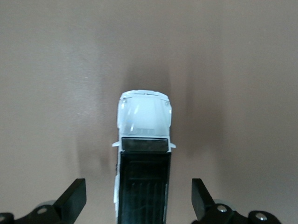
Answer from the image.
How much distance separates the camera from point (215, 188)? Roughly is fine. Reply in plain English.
Estimated at 21 cm.
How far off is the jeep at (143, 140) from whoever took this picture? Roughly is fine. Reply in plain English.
16 cm, roughly.
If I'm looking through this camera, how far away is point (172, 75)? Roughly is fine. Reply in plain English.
19 cm.
